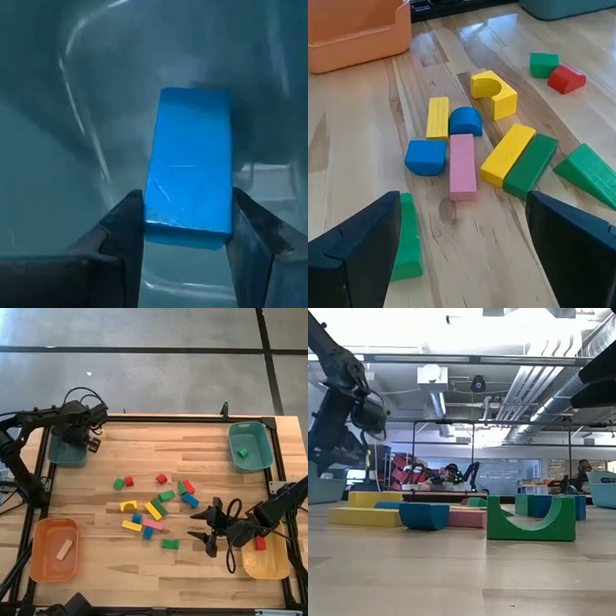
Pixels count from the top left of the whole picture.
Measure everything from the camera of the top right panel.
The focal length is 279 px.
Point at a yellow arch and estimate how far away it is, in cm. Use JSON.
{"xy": [494, 92], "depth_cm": 34.6}
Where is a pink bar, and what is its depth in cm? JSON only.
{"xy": [461, 167], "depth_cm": 26.9}
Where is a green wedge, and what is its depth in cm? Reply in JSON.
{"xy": [594, 175], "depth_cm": 24.3}
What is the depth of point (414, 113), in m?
0.36
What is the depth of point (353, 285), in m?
0.06
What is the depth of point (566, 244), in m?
0.08
